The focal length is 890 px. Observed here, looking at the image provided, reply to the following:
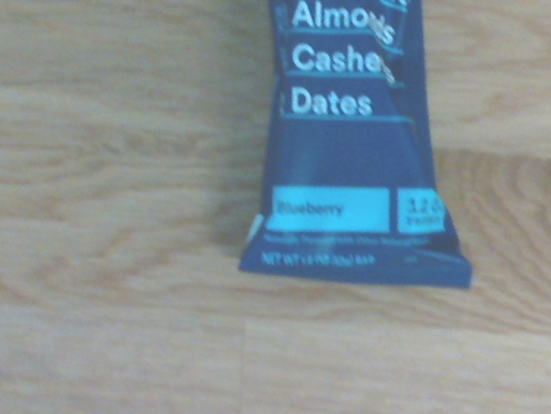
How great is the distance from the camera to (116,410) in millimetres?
249

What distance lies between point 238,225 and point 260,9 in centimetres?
6.3

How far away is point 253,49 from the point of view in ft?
0.840

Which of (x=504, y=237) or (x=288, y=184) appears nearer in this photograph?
(x=288, y=184)

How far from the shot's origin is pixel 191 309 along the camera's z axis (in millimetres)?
250

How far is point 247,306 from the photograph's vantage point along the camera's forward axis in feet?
0.825

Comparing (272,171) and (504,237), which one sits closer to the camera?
(272,171)

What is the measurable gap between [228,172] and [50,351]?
0.070 metres

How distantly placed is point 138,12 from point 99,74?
0.070 feet

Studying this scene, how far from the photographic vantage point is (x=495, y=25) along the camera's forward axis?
261 mm

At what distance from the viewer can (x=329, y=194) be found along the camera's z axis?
234 mm

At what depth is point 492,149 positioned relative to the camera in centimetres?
25.9

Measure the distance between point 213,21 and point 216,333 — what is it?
0.090 m

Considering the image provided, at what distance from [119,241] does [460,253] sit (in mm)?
94

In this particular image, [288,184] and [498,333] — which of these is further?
[498,333]

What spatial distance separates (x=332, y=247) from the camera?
23.6cm

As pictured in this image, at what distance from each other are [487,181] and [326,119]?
0.055 meters

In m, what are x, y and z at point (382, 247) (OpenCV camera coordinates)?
(0.028, 0.011, 0.236)

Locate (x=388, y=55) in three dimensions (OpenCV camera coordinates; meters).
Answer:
(0.031, -0.041, 0.241)

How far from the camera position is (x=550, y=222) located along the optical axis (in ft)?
0.850

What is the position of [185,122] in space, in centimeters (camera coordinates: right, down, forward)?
(-2.6, -2.4, 25.3)
